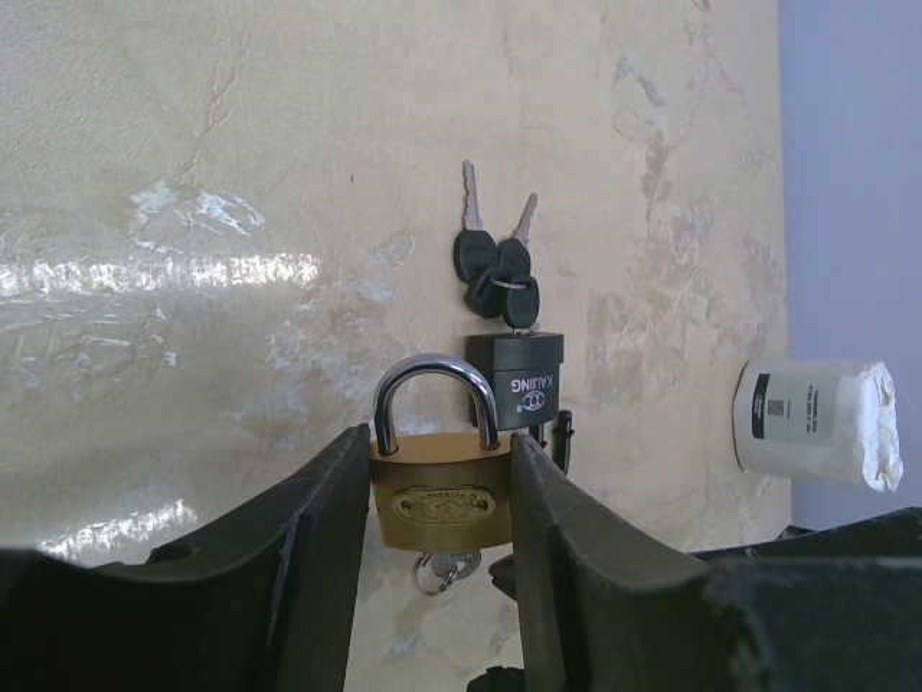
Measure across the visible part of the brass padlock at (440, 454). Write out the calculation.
True size ~ 5.3 cm
Edges: (440, 355), (440, 551)
Apparent size = 551 - 355 = 196 px
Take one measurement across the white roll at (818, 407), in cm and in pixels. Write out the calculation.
True size ~ 10.1 cm
Edges: (816, 478), (820, 363)
Apparent size = sqrt((820 - 816)**2 + (478 - 363)**2) = 115 px
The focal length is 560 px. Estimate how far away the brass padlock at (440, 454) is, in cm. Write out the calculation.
Depth = focal length * true size / apparent size = 560 * 5.3 / 196 = 15.1 cm
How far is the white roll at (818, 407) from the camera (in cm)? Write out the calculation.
Depth = focal length * true size / apparent size = 560 * 10.1 / 115 = 49.2 cm
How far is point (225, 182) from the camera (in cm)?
20.8
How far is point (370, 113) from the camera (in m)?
0.252
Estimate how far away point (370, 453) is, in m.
0.144
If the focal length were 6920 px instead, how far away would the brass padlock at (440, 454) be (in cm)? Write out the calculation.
Depth = focal length * true size / apparent size = 6920 * 5.3 / 196 = 187.1 cm
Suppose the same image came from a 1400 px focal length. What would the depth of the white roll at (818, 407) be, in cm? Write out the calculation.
Depth = focal length * true size / apparent size = 1400 * 10.1 / 115 = 123.0 cm
